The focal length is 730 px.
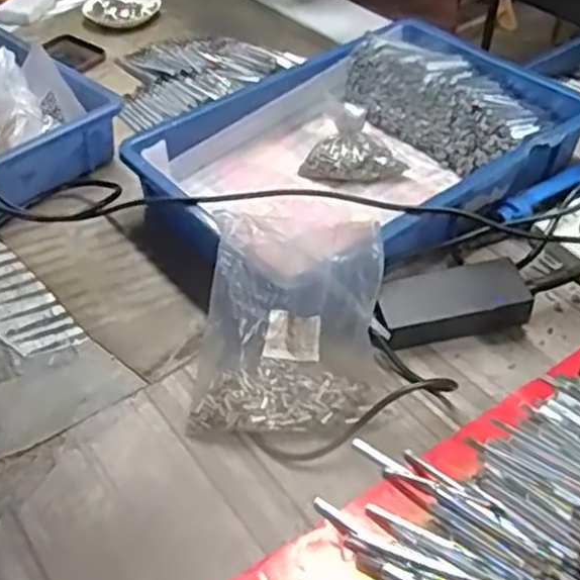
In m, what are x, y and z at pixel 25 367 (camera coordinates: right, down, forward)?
(-0.236, 0.069, 0.634)

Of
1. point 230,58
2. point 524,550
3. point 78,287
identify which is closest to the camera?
point 524,550

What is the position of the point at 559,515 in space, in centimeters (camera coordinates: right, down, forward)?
(18.0, 15.2, 51.2)

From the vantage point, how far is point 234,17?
113.2cm

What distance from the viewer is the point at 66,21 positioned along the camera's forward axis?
3.635 feet

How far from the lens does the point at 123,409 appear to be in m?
0.61

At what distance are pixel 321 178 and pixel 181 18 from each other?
0.47 m

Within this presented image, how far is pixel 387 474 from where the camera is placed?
568 mm

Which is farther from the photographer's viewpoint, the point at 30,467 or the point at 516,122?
the point at 516,122

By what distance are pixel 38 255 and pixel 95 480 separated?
0.913ft

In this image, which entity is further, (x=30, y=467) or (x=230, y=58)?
(x=230, y=58)

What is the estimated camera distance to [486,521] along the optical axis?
51.5 centimetres

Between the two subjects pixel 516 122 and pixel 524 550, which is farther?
pixel 516 122

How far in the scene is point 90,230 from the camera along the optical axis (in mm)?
759

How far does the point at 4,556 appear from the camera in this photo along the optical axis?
0.51 metres

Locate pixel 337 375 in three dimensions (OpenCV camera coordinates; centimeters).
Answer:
(3.9, 7.2, 62.4)

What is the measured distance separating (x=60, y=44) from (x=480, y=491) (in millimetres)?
844

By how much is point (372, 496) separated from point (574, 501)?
137mm

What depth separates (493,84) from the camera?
83.3cm

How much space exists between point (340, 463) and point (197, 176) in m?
0.38

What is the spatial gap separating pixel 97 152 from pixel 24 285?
19.8 centimetres

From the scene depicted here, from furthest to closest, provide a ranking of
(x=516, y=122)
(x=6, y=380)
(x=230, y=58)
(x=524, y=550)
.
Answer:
(x=230, y=58), (x=516, y=122), (x=6, y=380), (x=524, y=550)

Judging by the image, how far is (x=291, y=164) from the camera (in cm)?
84.7
